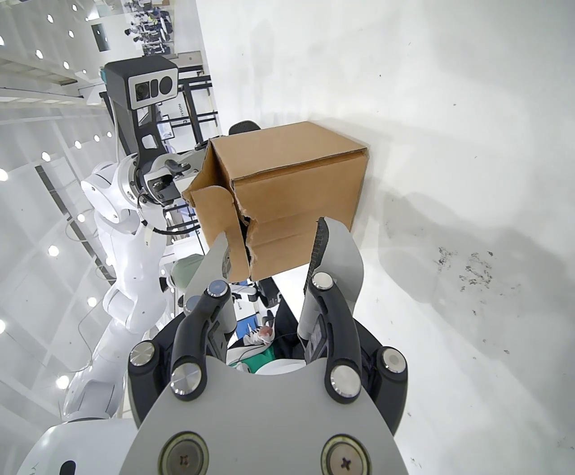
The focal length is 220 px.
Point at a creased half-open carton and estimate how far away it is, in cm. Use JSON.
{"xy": [268, 183], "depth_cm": 11.3}
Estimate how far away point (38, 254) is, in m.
3.580
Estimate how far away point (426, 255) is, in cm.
10.7
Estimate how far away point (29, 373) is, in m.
3.123
